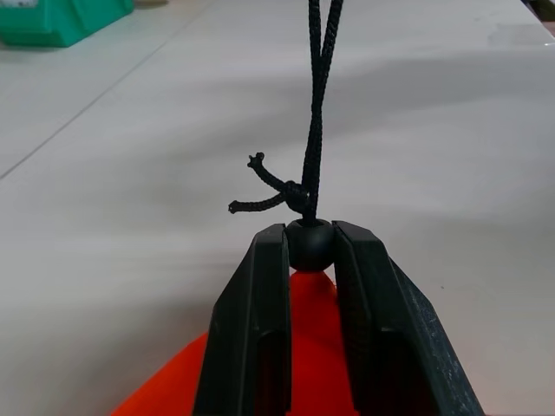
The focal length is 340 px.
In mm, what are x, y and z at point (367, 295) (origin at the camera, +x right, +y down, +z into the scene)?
(17, 17, 66)

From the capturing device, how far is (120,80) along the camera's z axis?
0.323 metres

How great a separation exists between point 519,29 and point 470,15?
0.064 m

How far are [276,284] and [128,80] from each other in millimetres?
320

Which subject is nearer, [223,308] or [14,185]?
[223,308]

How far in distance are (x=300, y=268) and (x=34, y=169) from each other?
0.220 metres

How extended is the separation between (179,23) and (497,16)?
1.261 feet

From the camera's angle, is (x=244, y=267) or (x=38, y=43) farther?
(x=38, y=43)

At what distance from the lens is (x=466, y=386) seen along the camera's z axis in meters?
0.056

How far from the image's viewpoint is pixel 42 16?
1.218 ft

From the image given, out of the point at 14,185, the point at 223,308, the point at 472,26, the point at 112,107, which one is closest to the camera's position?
the point at 223,308

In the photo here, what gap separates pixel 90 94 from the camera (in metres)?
0.306

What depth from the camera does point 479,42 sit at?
1.089 ft

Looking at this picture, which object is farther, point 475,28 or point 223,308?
point 475,28

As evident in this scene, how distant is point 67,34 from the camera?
1.306 feet

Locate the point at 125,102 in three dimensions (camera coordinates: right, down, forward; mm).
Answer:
(-129, -91, 288)

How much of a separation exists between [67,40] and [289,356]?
1.572ft

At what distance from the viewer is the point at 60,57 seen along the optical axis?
382mm

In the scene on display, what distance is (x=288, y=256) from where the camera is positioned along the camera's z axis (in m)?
0.087

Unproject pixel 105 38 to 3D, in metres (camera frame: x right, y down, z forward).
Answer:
(-0.214, -0.214, 0.419)

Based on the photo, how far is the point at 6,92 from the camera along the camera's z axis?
326 millimetres

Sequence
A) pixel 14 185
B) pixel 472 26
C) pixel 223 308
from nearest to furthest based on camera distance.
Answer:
pixel 223 308, pixel 14 185, pixel 472 26

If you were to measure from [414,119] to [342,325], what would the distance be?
19.4cm
